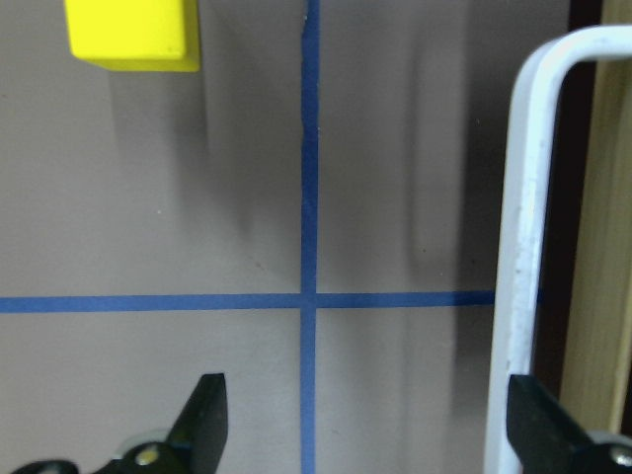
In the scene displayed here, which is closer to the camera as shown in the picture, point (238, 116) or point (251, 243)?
point (238, 116)

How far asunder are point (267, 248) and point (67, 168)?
0.122 metres

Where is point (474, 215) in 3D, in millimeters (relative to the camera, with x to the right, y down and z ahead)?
(97, -13, 298)

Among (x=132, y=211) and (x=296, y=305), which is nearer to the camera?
(x=132, y=211)

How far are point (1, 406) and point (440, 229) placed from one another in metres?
0.303

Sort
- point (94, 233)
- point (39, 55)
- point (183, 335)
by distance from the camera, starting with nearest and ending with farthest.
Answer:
point (39, 55) → point (94, 233) → point (183, 335)

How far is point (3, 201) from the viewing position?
261 mm

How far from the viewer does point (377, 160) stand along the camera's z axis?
28.1 centimetres

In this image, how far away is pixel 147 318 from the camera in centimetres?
28.9

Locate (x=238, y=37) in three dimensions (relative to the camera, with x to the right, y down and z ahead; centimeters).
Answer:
(-4.7, -10.9, 25.2)

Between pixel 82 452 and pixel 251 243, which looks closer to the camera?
pixel 251 243

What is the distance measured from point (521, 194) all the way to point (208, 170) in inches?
6.73

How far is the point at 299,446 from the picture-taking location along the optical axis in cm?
32.9

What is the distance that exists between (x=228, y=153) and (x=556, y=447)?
21.9 centimetres

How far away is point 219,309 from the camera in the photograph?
11.56 inches

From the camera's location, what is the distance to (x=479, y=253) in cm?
30.6

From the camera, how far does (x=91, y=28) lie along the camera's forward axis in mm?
207

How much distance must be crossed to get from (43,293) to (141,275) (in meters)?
0.059

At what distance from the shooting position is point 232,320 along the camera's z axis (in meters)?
0.296

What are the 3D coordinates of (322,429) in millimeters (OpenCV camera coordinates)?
(-1, 137, 327)

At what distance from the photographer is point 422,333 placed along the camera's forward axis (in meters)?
0.316

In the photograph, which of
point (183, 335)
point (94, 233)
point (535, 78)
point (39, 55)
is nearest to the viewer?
point (535, 78)

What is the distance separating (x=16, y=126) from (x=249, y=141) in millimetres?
126
